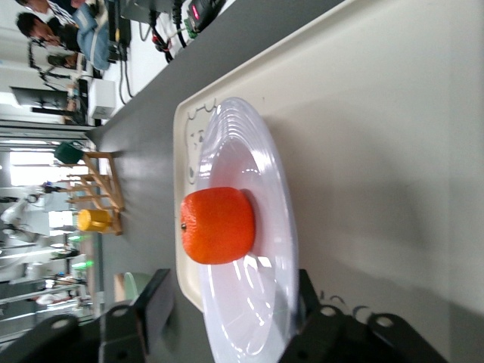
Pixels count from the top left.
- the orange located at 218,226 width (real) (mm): 57
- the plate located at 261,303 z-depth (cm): 22.5
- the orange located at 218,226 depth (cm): 21.5
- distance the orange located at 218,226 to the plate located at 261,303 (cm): 7.0
